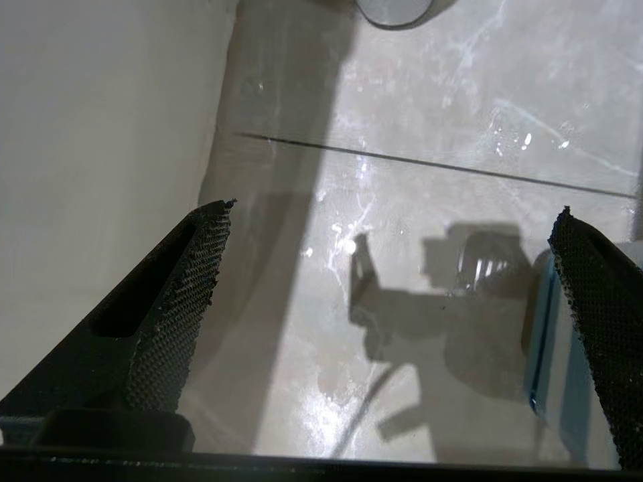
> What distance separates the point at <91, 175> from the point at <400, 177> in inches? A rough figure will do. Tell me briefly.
The point at <91, 175> and the point at <400, 177> are 8 inches apart.
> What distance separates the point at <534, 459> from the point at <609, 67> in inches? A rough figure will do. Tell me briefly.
The point at <534, 459> and the point at <609, 67> are 11 inches apart.
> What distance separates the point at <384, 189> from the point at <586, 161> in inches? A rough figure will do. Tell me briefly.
The point at <384, 189> and the point at <586, 161> are 6 inches apart.
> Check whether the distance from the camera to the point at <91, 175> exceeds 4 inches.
Yes
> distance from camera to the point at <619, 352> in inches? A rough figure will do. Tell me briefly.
The point at <619, 352> is at a depth of 3 inches.
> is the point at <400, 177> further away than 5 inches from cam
Yes
